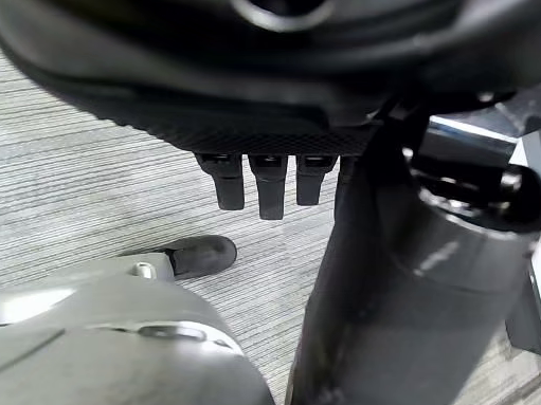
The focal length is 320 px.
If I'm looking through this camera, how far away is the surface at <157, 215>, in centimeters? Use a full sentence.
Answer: The camera sees the surface at <157, 215> at a depth of 57.6 cm.
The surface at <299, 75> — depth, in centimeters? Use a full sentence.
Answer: Seen from the camera, the surface at <299, 75> lies at a depth of 5.8 cm.
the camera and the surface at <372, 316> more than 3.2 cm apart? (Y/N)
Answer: Y
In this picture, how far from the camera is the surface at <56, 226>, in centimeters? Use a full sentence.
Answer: The range from the camera to the surface at <56, 226> is 53.6 cm.
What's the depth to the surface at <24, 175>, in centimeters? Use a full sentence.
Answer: The camera is separated from the surface at <24, 175> by 53.0 cm.
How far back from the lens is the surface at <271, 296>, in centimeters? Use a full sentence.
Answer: The camera sees the surface at <271, 296> at a depth of 62.4 cm.
